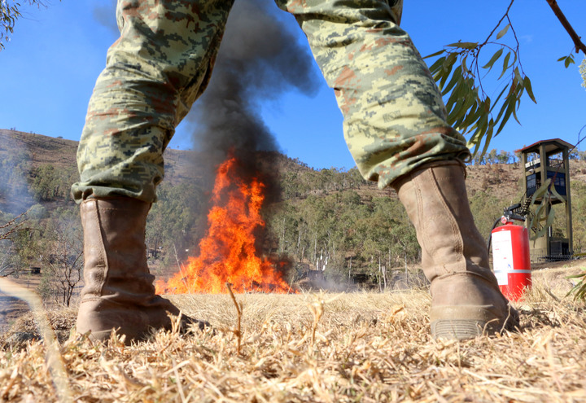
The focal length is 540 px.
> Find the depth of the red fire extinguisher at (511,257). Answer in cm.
285.6 cm.
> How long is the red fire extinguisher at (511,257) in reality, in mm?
486 mm.
